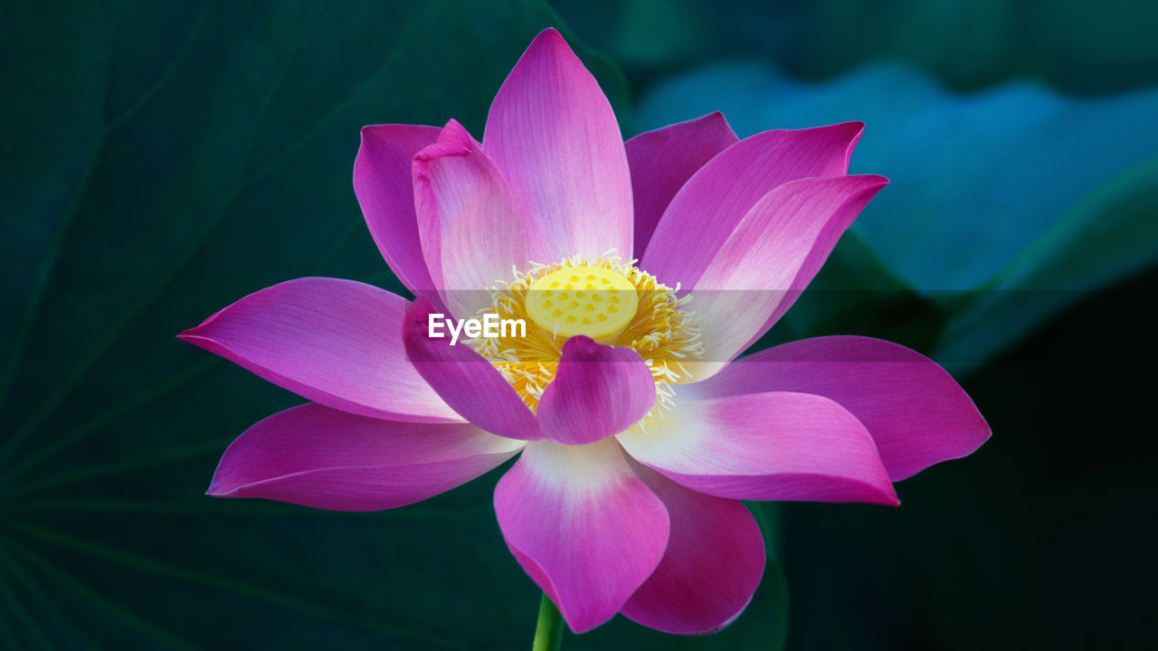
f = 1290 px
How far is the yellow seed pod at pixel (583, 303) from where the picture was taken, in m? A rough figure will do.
0.35 m

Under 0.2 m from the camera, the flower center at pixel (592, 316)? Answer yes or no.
no

